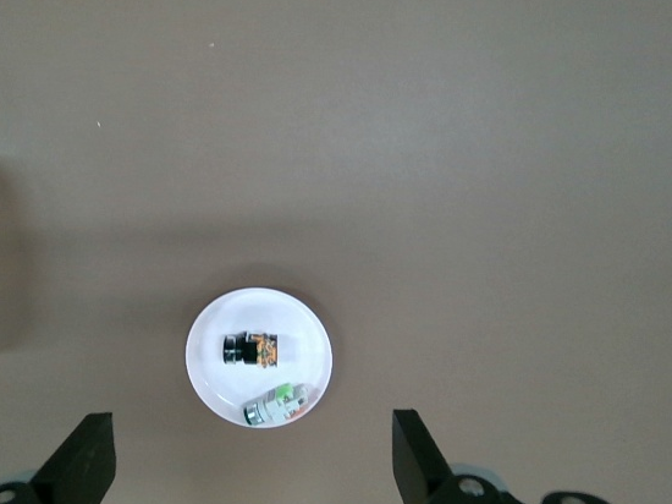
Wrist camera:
What is the true 3D distance from the white plate at (209,376) to the orange switch at (253,349)?
a) 0.12 meters b) 0.08 meters
Answer: b)
Tell me how wide the white plate is.
a) 0.09 meters b) 0.19 meters c) 0.04 meters
Answer: b)
How far does the orange switch lie from the point of view of this shot?
a) 0.37 meters b) 0.58 meters
Answer: b)
